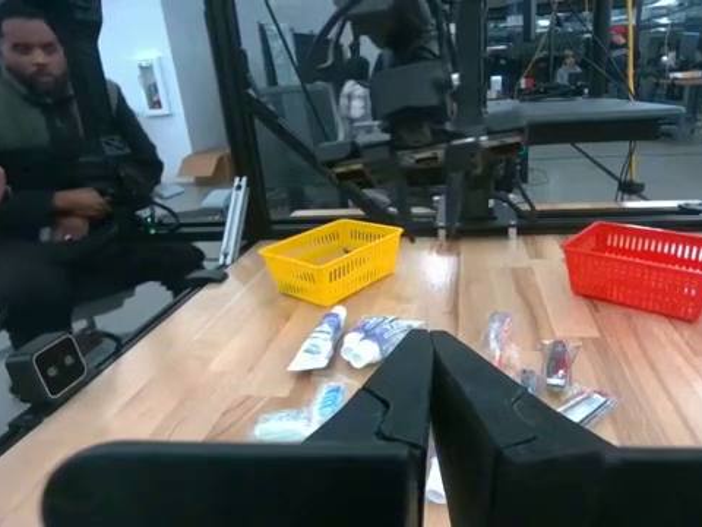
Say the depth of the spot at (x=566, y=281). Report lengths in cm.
54.4 centimetres.
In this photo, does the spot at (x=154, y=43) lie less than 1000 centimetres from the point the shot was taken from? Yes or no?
Yes.
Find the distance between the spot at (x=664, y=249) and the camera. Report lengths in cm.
50.8 centimetres.
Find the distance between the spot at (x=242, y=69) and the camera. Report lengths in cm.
72.3 centimetres.
